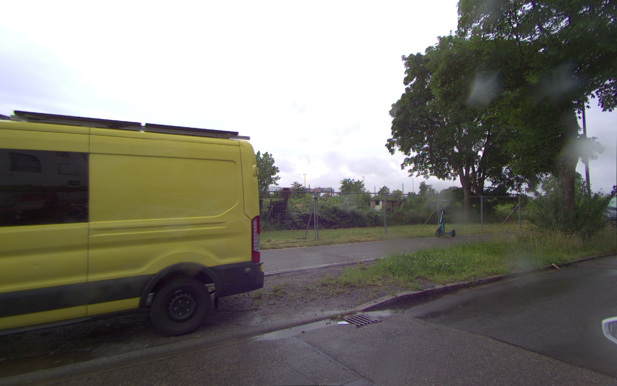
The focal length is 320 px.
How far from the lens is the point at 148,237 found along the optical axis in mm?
3709

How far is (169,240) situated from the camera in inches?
152

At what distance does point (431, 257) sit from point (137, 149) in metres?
6.79

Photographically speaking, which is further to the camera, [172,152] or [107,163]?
[172,152]

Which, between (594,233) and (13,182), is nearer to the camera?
(13,182)

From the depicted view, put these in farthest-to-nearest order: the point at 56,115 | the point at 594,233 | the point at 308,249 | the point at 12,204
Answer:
1. the point at 594,233
2. the point at 308,249
3. the point at 56,115
4. the point at 12,204

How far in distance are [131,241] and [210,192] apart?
3.38 ft

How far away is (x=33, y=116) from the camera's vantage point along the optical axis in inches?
132

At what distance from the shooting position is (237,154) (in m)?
4.25

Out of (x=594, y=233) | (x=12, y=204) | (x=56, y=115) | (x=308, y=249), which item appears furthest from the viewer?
(x=594, y=233)

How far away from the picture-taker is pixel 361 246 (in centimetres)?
990

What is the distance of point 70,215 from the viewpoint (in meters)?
3.36

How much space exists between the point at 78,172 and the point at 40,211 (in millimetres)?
505

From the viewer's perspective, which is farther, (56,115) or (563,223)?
(563,223)

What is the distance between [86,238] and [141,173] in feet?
2.83

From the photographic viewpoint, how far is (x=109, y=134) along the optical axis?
139 inches

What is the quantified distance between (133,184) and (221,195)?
39.8 inches

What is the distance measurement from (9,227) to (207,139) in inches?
84.0

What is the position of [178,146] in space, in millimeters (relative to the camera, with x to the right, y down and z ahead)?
(-1625, -581, 3887)

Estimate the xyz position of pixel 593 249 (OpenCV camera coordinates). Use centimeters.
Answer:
(896, 164, 1005)

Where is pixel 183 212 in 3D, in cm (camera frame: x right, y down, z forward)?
(-157, 20, 391)

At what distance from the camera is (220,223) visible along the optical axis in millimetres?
4146

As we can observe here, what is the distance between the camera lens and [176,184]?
3.86 metres
